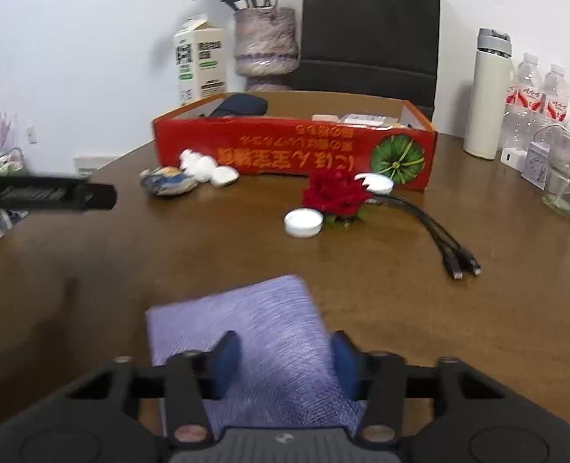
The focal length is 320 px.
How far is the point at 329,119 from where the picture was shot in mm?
484

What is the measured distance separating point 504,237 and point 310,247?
0.643ft

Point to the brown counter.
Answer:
(500, 320)

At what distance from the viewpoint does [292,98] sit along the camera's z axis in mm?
517

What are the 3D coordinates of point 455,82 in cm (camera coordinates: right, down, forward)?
(34.8, -31.8, 54.1)

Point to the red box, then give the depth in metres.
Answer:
(294, 150), 0.335 metres

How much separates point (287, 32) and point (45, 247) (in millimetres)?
547

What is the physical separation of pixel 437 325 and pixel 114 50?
107.4cm

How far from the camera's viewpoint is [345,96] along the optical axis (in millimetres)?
496

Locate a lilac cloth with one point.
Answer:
(251, 324)

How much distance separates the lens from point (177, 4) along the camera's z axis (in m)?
0.652

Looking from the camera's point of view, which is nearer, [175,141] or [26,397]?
[26,397]

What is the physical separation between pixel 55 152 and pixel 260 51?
1.131m

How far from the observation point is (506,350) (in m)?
0.152

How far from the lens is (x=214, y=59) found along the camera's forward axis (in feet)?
1.764

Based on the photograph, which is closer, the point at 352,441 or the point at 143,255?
the point at 352,441

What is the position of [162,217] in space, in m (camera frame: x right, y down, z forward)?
(-0.118, -0.016, 0.292)

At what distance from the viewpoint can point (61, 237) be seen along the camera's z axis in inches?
10.66

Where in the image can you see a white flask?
[489,92]

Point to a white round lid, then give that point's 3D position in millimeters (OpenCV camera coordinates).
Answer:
(303, 222), at (15, -7, 258)

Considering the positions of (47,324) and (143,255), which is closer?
(47,324)

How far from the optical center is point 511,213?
303 mm
